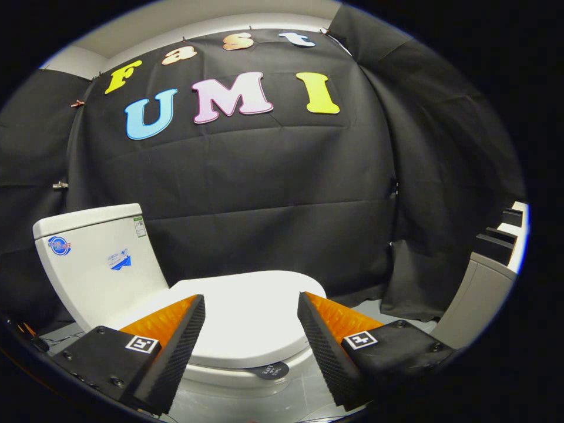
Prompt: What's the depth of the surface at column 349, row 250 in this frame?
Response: 858 mm

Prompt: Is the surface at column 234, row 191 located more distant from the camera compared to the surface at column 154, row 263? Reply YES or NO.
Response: YES

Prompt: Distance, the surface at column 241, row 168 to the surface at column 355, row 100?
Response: 725 mm

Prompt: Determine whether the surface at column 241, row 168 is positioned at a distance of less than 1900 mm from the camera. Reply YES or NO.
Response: YES

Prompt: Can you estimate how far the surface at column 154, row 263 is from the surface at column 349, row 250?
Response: 804 mm

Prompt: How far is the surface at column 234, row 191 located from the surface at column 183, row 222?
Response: 277 mm

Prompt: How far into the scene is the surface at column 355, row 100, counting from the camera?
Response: 784 mm

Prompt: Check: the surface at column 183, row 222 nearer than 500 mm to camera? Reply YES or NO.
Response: NO

